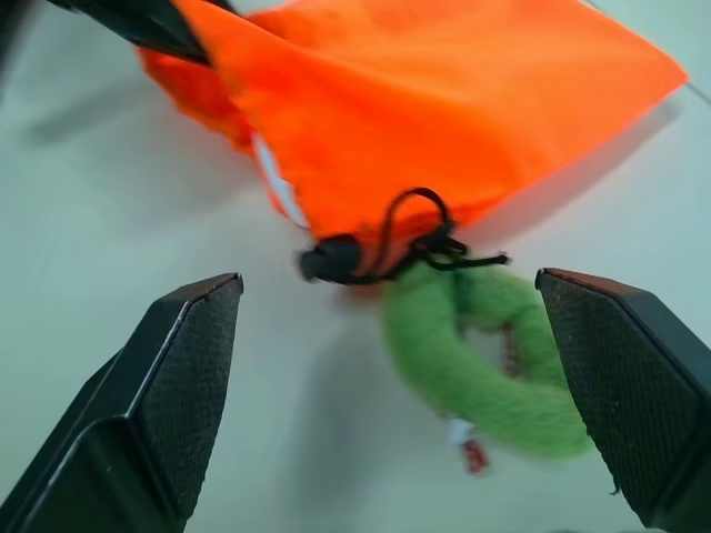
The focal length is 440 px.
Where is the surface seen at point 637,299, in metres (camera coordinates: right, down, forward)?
(0.048, 0.006, 0.073)

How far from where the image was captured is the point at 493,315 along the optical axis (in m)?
0.148

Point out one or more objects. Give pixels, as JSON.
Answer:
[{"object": "black cord", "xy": [407, 239]}]

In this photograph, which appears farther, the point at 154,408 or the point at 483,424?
the point at 483,424

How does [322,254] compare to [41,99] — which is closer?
[322,254]

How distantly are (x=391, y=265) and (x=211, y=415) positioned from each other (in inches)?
3.18

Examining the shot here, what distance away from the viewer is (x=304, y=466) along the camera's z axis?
0.124 meters

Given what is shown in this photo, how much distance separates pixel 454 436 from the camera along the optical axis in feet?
0.434

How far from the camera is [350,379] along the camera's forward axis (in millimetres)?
139

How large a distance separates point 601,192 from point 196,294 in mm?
189

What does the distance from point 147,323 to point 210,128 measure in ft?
0.400

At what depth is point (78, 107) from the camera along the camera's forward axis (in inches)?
7.50

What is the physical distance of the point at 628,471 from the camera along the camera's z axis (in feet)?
0.227

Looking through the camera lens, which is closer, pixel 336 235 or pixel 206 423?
pixel 206 423

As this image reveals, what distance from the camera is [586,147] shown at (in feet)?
0.608

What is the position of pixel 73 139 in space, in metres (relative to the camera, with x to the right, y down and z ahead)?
(-0.116, -0.053, 0.183)

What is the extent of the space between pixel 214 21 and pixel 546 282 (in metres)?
0.123

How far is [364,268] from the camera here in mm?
139
